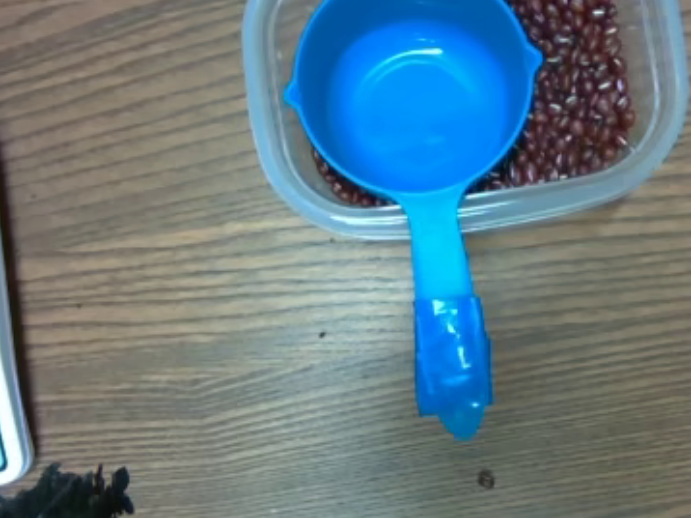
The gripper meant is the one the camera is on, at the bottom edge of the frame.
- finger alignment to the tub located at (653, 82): 3 inches right, then 2 inches up
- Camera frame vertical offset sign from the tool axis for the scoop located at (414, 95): Up
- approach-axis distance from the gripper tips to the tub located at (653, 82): 7 inches
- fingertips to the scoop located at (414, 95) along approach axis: 8 inches
